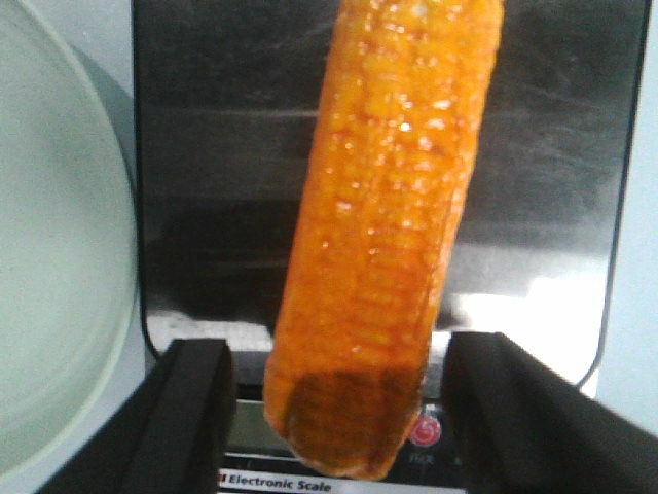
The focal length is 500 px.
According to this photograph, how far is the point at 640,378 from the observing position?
0.186 meters

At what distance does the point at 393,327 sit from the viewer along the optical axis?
10.9 cm

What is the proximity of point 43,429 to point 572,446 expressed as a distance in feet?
0.582

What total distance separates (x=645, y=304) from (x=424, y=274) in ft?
0.390

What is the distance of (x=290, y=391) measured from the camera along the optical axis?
11.7cm

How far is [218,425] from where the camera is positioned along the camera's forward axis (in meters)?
0.100

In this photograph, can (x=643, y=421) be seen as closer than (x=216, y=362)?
No

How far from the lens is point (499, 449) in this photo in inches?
3.37

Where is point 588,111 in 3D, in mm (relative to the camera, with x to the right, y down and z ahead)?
(70, -33, 136)

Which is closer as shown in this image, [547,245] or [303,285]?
[303,285]

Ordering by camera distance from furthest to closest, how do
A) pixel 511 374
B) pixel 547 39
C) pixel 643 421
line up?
pixel 643 421, pixel 547 39, pixel 511 374

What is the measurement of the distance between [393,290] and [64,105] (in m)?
0.136

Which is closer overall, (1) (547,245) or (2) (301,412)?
(2) (301,412)

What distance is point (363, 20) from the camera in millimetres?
104

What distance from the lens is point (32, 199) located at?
18.6 centimetres

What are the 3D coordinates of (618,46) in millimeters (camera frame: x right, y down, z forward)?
(76, -49, 133)

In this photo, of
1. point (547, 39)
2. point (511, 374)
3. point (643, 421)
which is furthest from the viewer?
point (643, 421)

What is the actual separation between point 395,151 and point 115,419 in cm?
7.1

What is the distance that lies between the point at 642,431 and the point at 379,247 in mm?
55

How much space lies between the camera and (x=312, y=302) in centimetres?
11.1

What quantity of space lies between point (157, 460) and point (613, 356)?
0.169 m

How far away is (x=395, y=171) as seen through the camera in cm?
10.5

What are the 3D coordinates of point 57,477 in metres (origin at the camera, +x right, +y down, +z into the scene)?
(-0.038, 0.034, 0.073)
